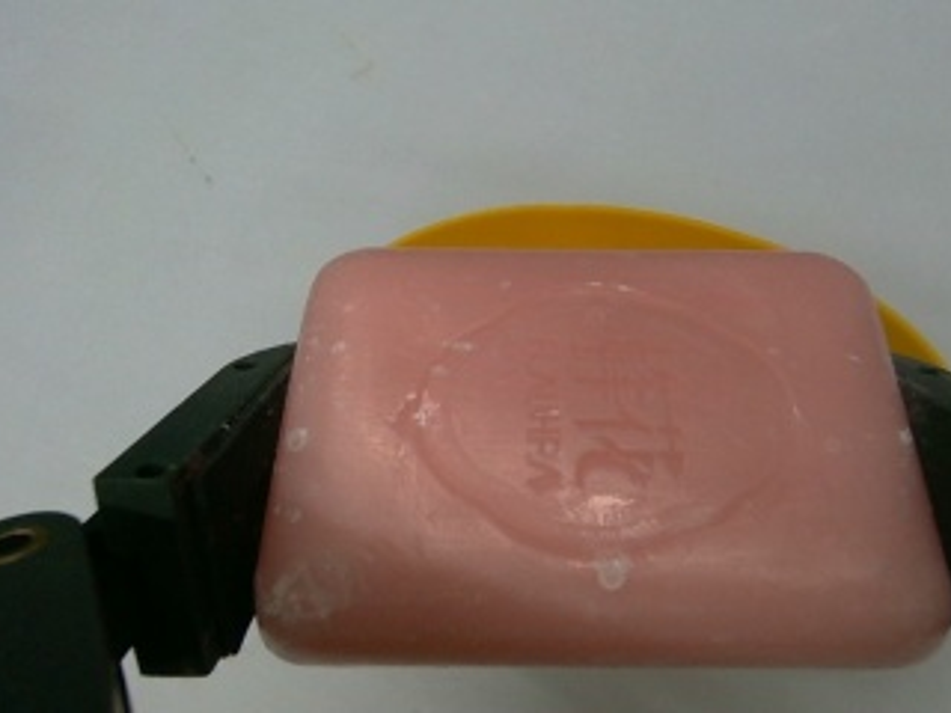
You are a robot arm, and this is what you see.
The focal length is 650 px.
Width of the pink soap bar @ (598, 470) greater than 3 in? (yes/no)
No

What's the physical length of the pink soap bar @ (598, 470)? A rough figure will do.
The longest visible dimension of the pink soap bar @ (598, 470) is 7 cm.

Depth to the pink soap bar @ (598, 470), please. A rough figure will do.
From the viewpoint of this photo, the pink soap bar @ (598, 470) is 7 cm away.

